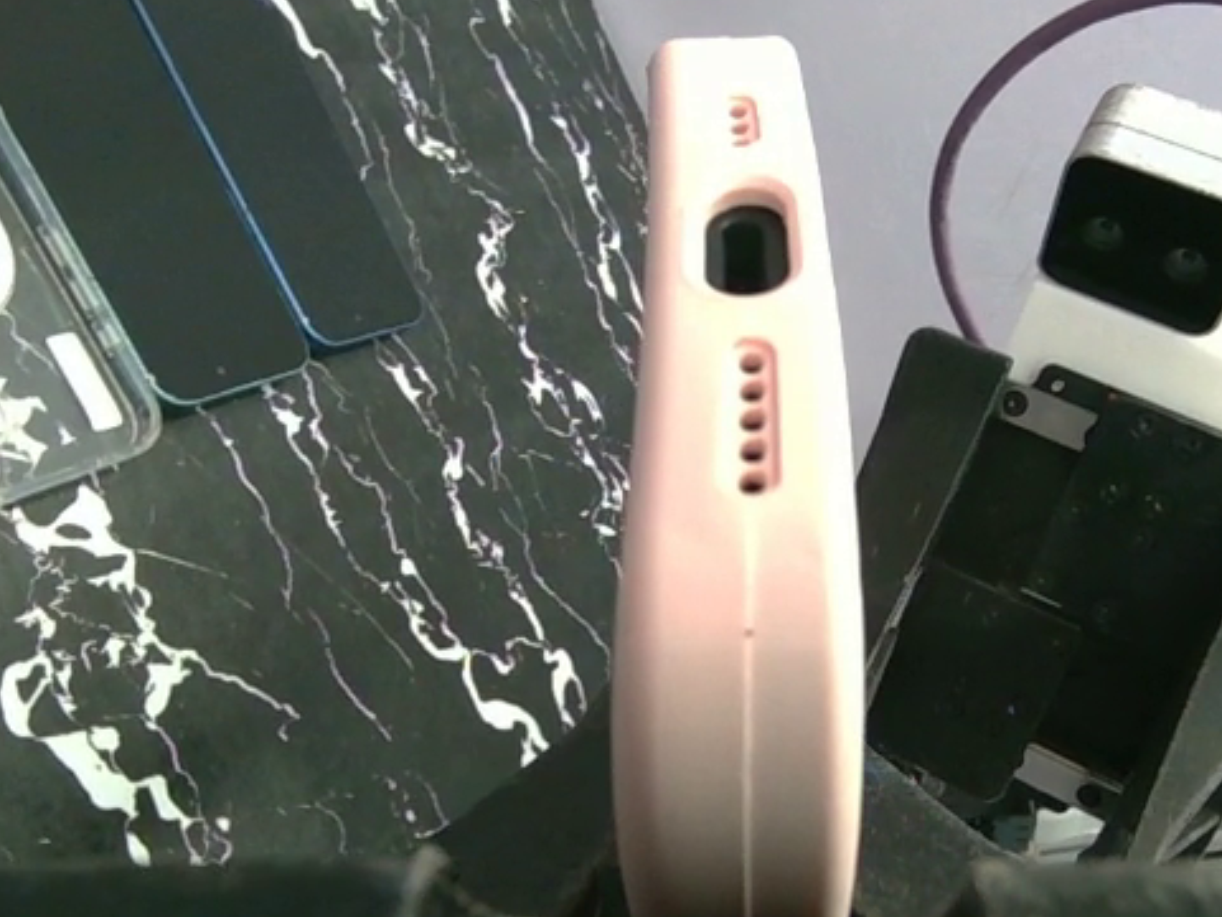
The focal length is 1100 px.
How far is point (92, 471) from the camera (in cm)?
31.5
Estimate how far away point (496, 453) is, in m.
0.486
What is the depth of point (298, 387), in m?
0.397
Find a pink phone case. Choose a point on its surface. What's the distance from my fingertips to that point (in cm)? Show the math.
Where the fingertips would meet: at (724, 670), depth ≈ 14.9 cm
Pink phone case: at (735, 636), depth ≈ 6.4 cm
Forward = object depth - fingertip depth = 6.4 - 14.9 = -8.5 cm
Right of the fingertips ≈ 0.2 cm
Down from the fingertips ≈ -1.2 cm
Distance = √(forward² + right² + down²) = √((-8.5)² + 0.2² + (-1.2)²) = 8.6 cm
